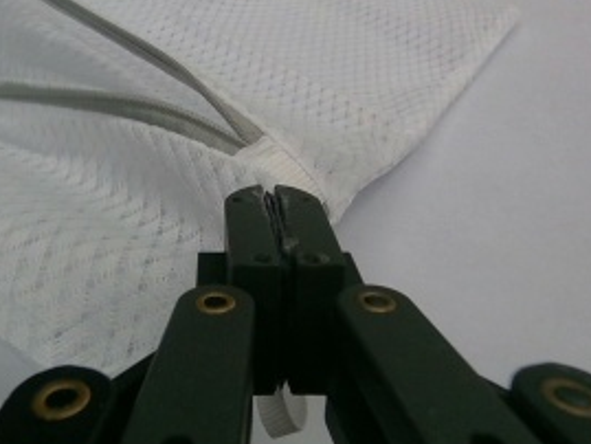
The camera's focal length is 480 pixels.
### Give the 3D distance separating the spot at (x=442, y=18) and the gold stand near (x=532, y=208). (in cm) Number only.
Not in view

